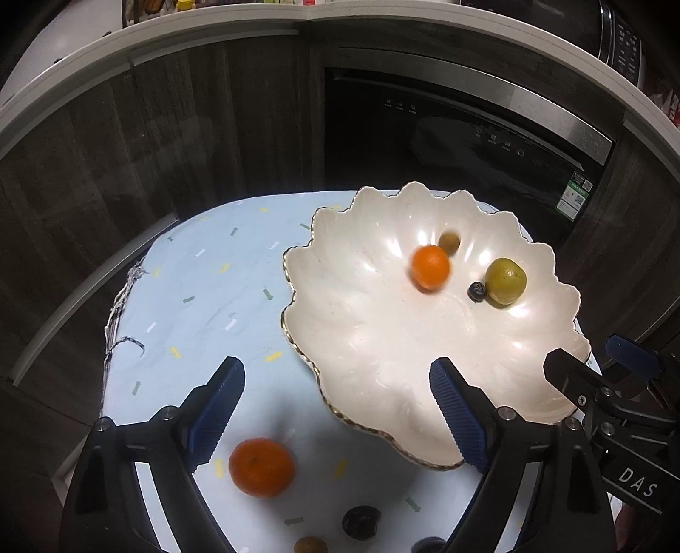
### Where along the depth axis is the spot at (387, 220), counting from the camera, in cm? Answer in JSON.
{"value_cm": 27.7}

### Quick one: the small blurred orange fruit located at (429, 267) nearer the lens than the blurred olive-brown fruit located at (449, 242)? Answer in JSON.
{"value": true}

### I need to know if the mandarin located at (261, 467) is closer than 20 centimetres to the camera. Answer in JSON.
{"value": true}

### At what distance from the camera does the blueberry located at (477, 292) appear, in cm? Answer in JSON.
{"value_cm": 24.5}

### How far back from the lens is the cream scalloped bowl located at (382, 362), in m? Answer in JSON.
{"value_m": 0.215}

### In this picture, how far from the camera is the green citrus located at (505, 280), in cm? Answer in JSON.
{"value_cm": 22.1}

